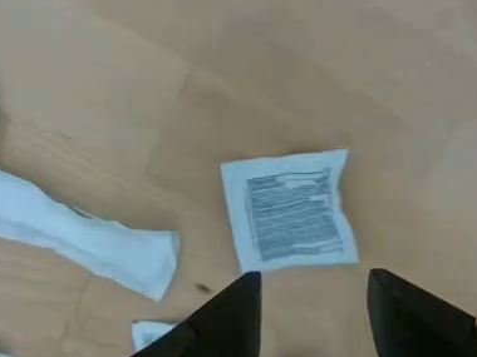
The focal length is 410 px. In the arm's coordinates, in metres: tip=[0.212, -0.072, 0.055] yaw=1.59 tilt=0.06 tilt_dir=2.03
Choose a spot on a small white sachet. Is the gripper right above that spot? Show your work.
Small white sachet: at (0, 208)
Going straight down, the gripper lands at: (291, 215)
Gap right in the picture ≈ -0.113 m
Gap up in the picture ≈ 0.005 m
Picture right, in the arm's axes = (cos(yaw), sin(yaw)) = (cos(1.59), sin(1.59)) = (-0.019, 1.000)
Picture up, in the arm's axes = (-sin(yaw), cos(yaw)) = (-1.000, -0.019)
Move = gap right · picture right + gap up · picture up = -0.113 · (-0.019, 1.000) + 0.005 · (-1.000, -0.019) = (-0.003, -0.113) m
New position = tip + move = (0.212, -0.072) + (-0.003, -0.113) = (0.209, -0.185) m
Length of the move = √((-0.003)² + (-0.113)²) = 0.113 m
Lined up (within 0.02 m)? 0.113 ≥ 0.02, so no
